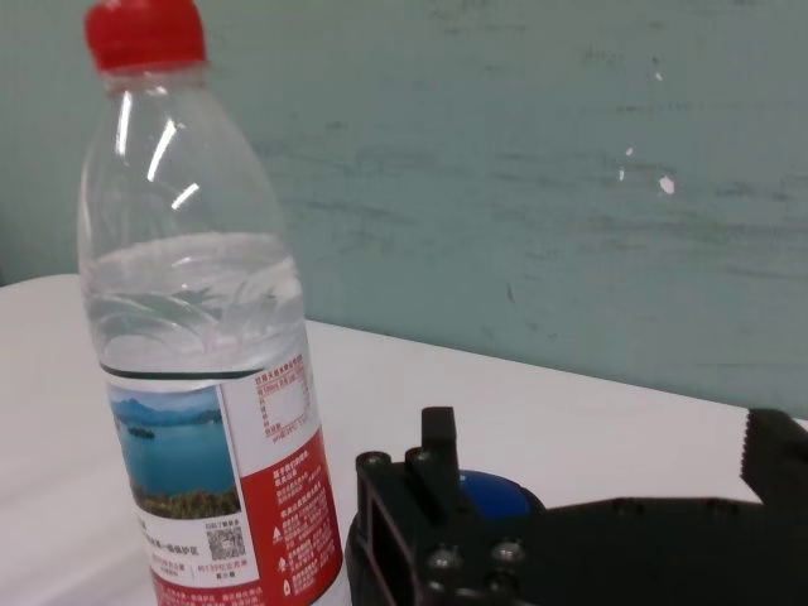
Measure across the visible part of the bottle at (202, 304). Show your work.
Actual size ~ 6.2 cm
Edges: (88, 322), (300, 290)
Apparent size = sqrt((300 - 88)**2 + (322 - 290)**2) = 214 px
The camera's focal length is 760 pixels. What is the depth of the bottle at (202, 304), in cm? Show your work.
Distance = focal length * actual size / apparent size = 760 * 6.2 / 214 = 22.0 cm
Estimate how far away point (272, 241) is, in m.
0.229
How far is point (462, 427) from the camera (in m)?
0.441
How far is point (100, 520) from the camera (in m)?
0.387
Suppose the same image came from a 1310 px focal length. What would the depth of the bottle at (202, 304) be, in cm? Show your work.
Distance = focal length * actual size / apparent size = 1310 * 6.2 / 214 = 38.0 cm
